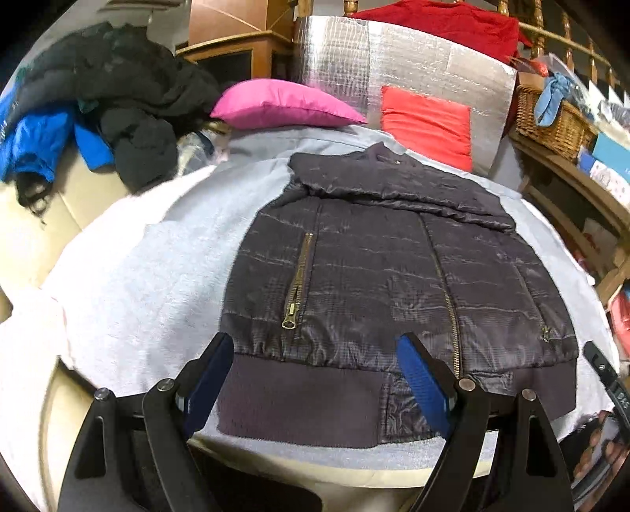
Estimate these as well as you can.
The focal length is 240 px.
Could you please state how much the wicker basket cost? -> The photo cannot show its price.
What is the distance between the camera and the point at (412, 85), in cm? -> Estimated at 75.3 cm.
Camera distance of the point at (224, 341), in cm? -> 10.0 cm or so.
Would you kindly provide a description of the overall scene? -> A dark quilted jacket with brass-coloured zips lies spread out on a pale cloth, with two black gripper jaws with blue pads in the foreground. Cushions and a silvery foil-like panel are behind it, and a heap of dark and blue clothing is at the left. A cluttered wooden shelf holding a wicker basket stands at the right.
the jacket @ (393, 271) or the point at (143, 359) nearer to camera -> The point at (143, 359) is closer.
Does the camera see the point at (377, 338) from a shorter distance than the point at (225, 166)? -> yes
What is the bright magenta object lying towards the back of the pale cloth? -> It is a cushion.
